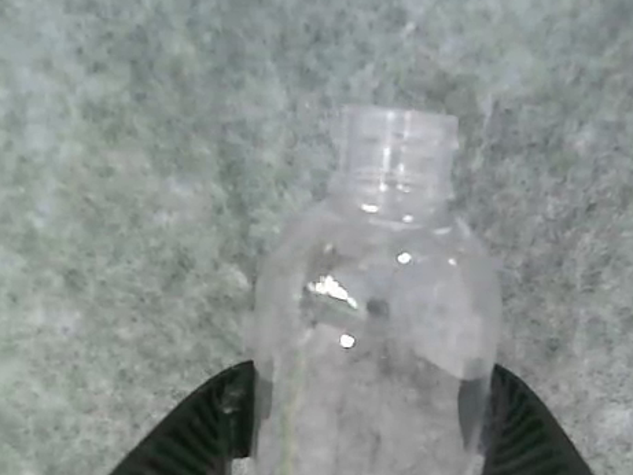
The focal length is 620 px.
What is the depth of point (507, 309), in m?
0.129
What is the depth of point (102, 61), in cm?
10.6
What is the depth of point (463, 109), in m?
0.115
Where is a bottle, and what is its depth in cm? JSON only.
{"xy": [379, 288], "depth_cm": 11.9}
